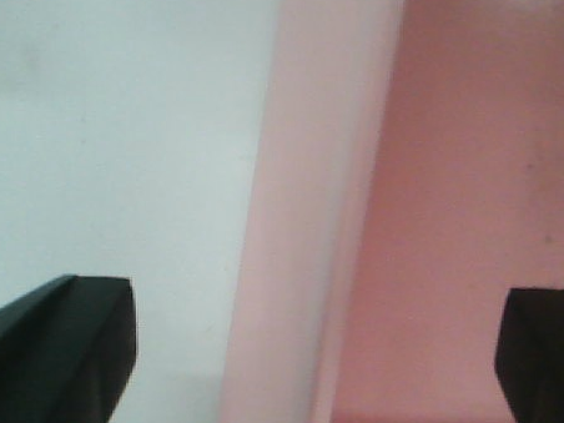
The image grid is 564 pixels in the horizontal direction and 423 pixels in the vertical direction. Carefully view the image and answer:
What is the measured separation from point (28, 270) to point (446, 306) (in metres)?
0.163

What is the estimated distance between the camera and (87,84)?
218mm

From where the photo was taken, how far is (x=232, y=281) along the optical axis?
241 millimetres

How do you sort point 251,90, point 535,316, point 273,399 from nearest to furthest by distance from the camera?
point 535,316 → point 273,399 → point 251,90

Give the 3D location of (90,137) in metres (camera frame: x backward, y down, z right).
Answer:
(-0.222, -0.026, -0.068)

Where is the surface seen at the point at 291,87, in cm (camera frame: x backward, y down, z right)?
(-20.3, -4.1, 0.3)

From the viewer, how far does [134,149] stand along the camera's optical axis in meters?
0.225

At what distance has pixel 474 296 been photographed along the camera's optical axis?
0.259m

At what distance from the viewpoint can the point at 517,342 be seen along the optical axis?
10.7 centimetres

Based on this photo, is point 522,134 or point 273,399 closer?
point 273,399

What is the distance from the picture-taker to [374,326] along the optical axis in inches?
10.05

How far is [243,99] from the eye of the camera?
230mm

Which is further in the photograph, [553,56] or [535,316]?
[553,56]

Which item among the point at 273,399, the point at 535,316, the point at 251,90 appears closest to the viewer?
the point at 535,316

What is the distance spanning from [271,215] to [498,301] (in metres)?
0.115

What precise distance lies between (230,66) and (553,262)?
0.161m

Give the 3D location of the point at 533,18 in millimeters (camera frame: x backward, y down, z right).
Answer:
(-248, -80, 103)

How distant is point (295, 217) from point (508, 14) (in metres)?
0.135

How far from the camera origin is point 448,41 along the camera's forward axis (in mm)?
243

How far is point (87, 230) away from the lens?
226mm

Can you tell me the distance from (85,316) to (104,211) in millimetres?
130

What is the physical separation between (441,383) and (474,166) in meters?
0.094

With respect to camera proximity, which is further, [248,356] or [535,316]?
[248,356]
